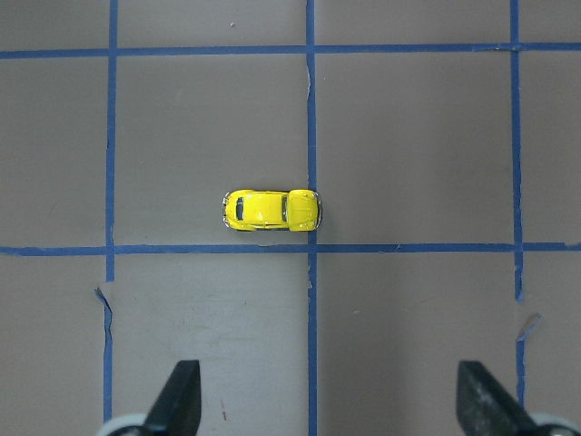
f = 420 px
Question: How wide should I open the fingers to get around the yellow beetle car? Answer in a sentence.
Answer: A gripper closing on the yellow beetle car needs an opening of about 42 mm.

